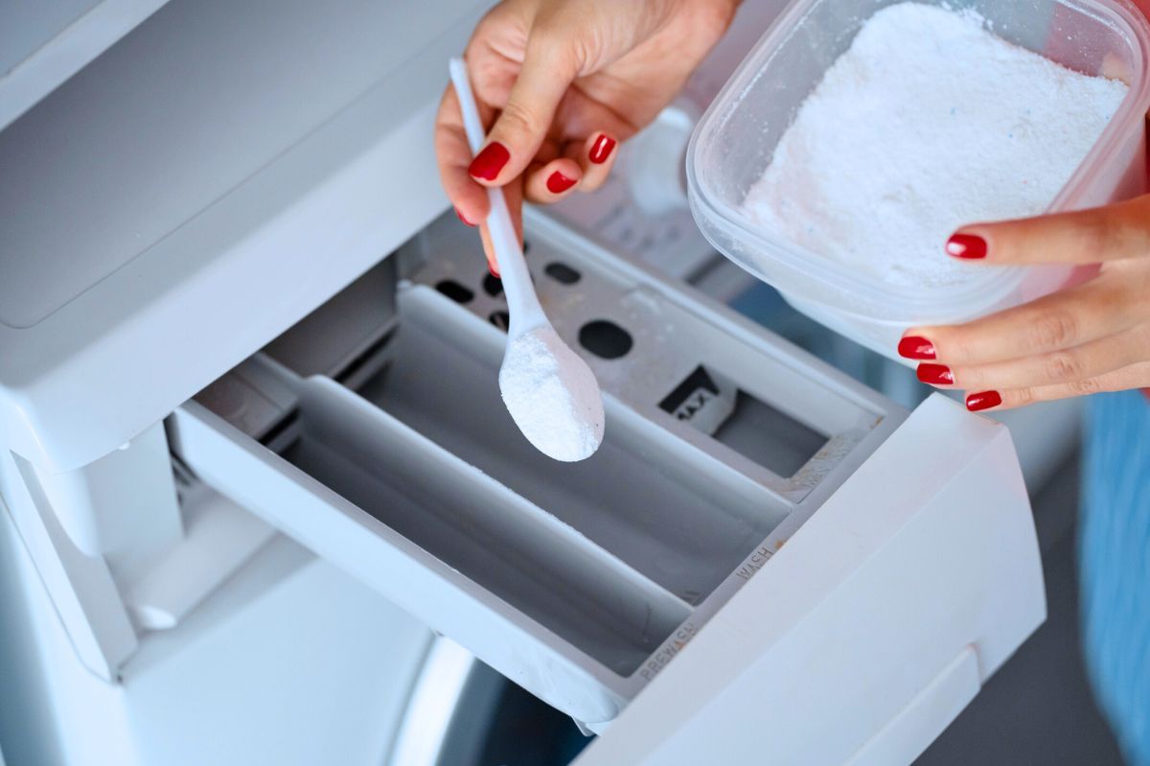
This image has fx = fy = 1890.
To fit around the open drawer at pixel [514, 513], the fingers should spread 6.8 inches.
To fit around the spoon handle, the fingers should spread 0.3 inches.
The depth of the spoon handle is 28.9 inches.
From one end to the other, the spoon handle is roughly 4.2 inches.
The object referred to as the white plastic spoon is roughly 5.9 inches long.
